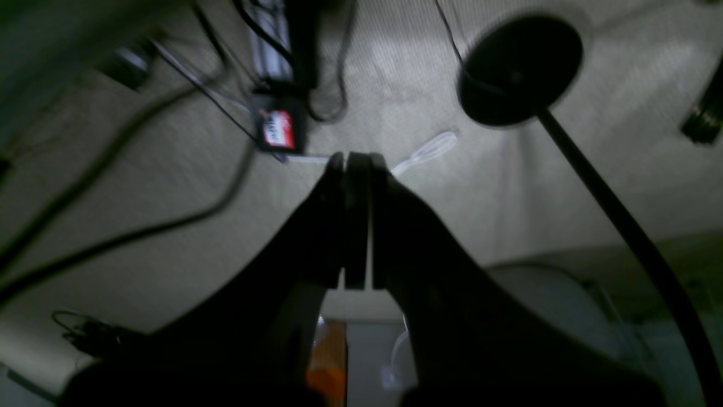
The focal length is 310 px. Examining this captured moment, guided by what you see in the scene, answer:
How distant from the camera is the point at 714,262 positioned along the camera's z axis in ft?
3.620

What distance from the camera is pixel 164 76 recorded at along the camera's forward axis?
58.9 cm

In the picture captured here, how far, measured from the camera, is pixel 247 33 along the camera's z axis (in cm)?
53.1

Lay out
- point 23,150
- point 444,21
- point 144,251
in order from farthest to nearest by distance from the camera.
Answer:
point 144,251, point 23,150, point 444,21

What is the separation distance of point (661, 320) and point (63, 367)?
3.559 metres

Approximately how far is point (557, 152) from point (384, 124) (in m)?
0.421

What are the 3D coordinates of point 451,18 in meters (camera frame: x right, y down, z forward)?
(0.148, -0.309, 0.514)

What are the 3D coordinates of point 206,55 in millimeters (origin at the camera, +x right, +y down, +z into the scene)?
(-283, -270, 560)

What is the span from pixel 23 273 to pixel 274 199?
1.132 metres

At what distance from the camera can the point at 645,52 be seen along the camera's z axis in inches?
21.83

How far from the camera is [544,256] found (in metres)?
1.071

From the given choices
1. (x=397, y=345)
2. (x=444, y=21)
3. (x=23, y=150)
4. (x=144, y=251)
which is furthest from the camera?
(x=397, y=345)

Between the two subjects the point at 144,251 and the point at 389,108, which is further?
the point at 144,251

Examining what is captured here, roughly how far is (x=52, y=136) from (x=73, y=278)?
777 mm

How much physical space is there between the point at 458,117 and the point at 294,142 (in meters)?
0.348

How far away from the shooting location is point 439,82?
600 millimetres

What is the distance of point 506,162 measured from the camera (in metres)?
0.751

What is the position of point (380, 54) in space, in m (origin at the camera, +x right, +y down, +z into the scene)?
(0.033, -0.270, 0.559)

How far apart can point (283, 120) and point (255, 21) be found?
0.515 ft

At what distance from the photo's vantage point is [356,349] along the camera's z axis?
4.941 ft

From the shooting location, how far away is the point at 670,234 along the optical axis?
973mm

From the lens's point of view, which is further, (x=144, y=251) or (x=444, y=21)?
(x=144, y=251)

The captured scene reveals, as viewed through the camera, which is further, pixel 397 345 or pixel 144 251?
pixel 397 345
